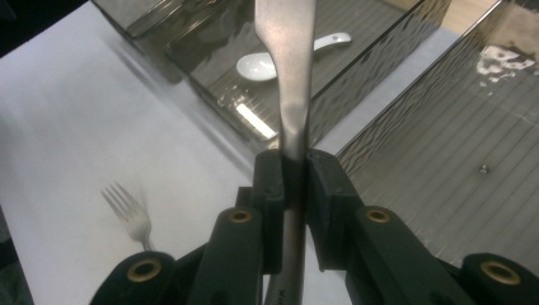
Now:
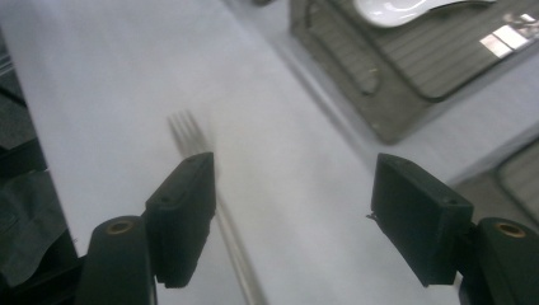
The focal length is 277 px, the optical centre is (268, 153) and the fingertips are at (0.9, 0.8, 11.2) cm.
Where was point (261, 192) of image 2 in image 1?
[184, 236]
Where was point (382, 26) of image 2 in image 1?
[260, 80]
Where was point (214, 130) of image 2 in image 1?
[145, 192]
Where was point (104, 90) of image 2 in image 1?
[60, 177]
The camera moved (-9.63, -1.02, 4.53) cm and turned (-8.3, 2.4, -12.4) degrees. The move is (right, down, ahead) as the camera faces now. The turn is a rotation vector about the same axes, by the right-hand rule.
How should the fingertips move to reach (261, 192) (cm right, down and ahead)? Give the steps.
Match in image 1: (184, 236)
Lens distortion: small
Without the rotation = (184, 236) rotated by (8.3, -2.4, 12.4) degrees = (162, 174)
Disparity in x = 162 - 261 = -99 px
Pixels from centre = 162 - 268 = -106 px
Depth = (focal length * move right - pixels from centre * move ahead) / disparity = (277 * (-9.63) - (-106) * 4.53) / (-99) = (-2667.51 - (-480.18)) / (-99) = -2187.33 / (-99) = 22.1 cm
Right of the camera = (x - centre x) * depth / focal length = (261 - 268) * 22.1 / 277 = -0.6 cm
Down from the camera = (y - centre y) * depth / focal length = (192 - 153) * 22.1 / 277 = 3.1 cm
Offset = (right, down, depth) - fingertips = (-0.6, 3.1, 22.1) - (0.9, 0.8, 11.2) = (-1.5, 2.3, 10.9) cm
Between the fingers? no
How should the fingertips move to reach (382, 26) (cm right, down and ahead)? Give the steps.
Match in image 1: (260, 80)
Lens distortion: small
Without the rotation = (260, 80) rotated by (8.3, -2.4, 12.4) degrees = (269, 34)
Disparity in x = 269 - 382 = -113 px
Pixels from centre = 269 - 268 = 1 px
Depth = (focal length * move right - pixels from centre * move ahead) / disparity = (277 * (-9.63) - 1 * 4.53) / (-113) = (-2667.51 - 4.53) / (-113) = -2672.04 / (-113) = 23.6 cm
Right of the camera ~ 9.8 cm
Down from the camera ~ -11.0 cm
Offset = (right, down, depth) - fingertips = (9.8, -11.0, 23.6) - (0.9, 0.8, 11.2) = (8.9, -11.8, 12.4) cm
Between the fingers? no
